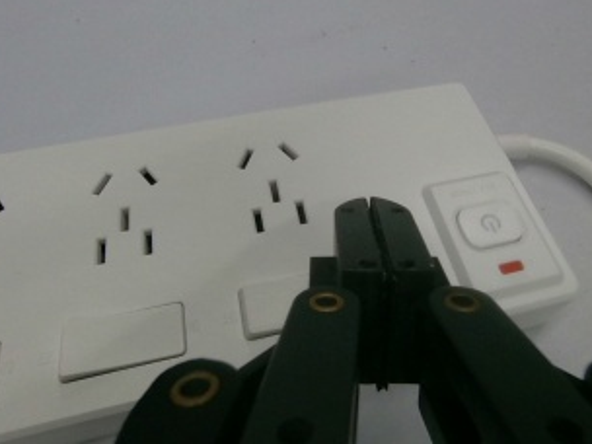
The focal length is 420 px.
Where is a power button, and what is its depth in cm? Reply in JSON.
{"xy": [489, 222], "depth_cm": 12.3}
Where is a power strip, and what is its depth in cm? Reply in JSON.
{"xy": [111, 252], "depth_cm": 11.6}
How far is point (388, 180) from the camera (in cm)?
13.2
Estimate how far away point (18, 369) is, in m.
0.100
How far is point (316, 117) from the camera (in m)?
0.144
